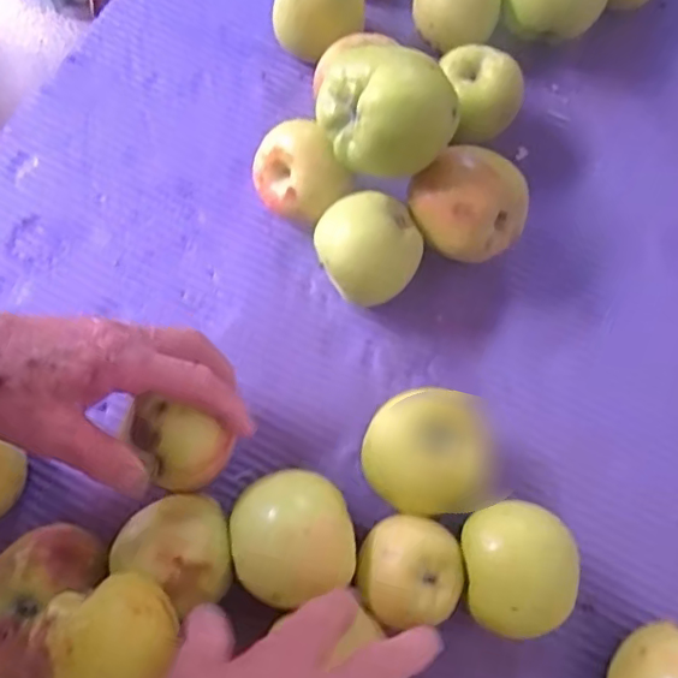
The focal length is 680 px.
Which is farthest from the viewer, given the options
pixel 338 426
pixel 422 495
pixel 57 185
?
pixel 57 185

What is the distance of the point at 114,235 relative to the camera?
17.38 inches

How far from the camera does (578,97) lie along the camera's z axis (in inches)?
18.99

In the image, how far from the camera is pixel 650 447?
40.6 cm

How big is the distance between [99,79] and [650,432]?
1.438 feet

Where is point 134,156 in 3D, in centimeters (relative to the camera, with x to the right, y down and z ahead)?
(-13.9, -12.3, 46.1)

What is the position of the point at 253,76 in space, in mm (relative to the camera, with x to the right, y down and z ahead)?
(-61, -186, 482)

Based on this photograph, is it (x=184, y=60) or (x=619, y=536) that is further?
(x=184, y=60)

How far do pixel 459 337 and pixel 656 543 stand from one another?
16.3 centimetres

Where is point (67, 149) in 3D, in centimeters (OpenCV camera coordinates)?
(-18.4, -12.9, 46.2)

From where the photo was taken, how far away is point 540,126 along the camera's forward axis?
1.524ft

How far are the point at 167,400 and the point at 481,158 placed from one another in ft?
0.733

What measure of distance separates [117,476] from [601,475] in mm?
272

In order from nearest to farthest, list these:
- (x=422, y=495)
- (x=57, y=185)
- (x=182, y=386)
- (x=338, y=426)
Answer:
1. (x=182, y=386)
2. (x=422, y=495)
3. (x=338, y=426)
4. (x=57, y=185)

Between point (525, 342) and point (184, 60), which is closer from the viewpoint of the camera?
point (525, 342)

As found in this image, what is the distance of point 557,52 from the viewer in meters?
0.489

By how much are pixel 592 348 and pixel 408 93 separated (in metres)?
0.196

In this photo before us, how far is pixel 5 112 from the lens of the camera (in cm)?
99.6

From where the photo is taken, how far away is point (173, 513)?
337 millimetres

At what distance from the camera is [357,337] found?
0.421m

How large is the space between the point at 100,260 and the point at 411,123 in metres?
0.216

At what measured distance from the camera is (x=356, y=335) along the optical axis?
0.422 metres

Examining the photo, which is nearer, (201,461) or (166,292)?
(201,461)
